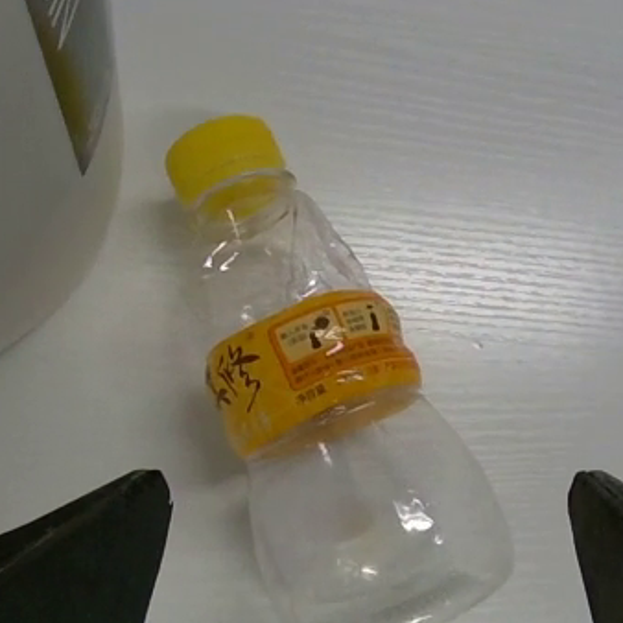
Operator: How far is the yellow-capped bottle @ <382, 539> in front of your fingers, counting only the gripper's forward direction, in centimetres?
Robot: About 2.4 cm.
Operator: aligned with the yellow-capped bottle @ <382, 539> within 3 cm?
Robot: No.
